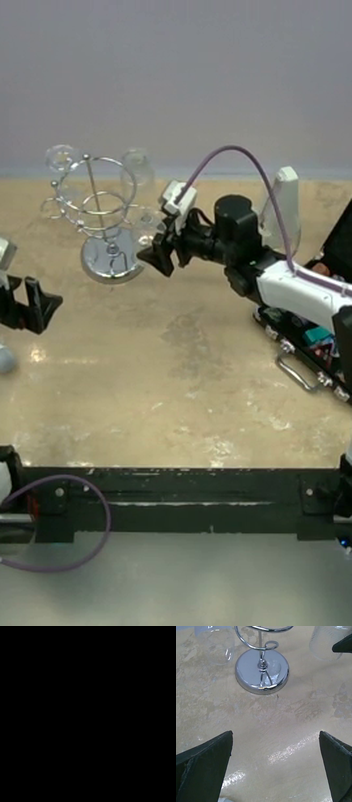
How far is the rack @ [261, 673] in front of your fingers, counting only the gripper's forward direction? (in millimetres)
252 millimeters.
Tell me the sideways distance I'd have to cover to line up with the rack @ [261, 673]. (in millimetres)
49 millimeters left.
